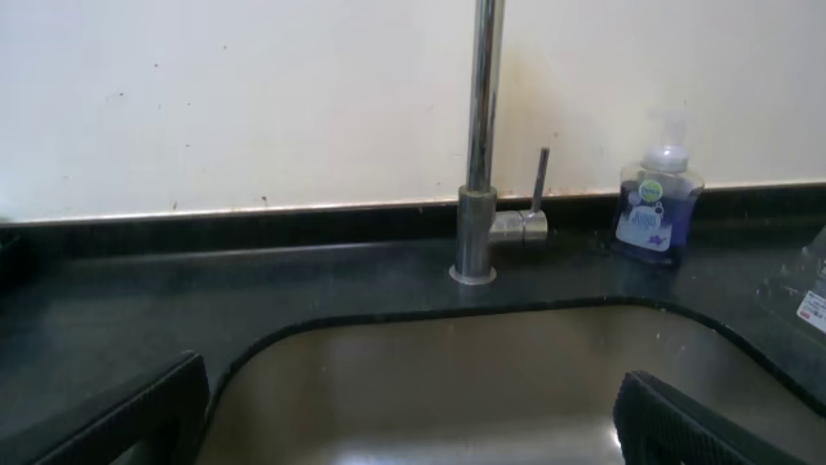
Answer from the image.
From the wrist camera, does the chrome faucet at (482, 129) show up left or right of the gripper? Relative to the end effector, the chrome faucet at (482, 129) falls on the right.
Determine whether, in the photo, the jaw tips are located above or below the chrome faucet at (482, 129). The jaw tips appear below the chrome faucet at (482, 129) in the photo.
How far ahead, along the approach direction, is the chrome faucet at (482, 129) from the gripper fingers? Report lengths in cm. Ignoring sideways offset, the chrome faucet at (482, 129) is ahead of the fingertips along the tool axis by 28.8 centimetres.
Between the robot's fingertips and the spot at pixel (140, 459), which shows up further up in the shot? In the shot, the robot's fingertips appear further up.
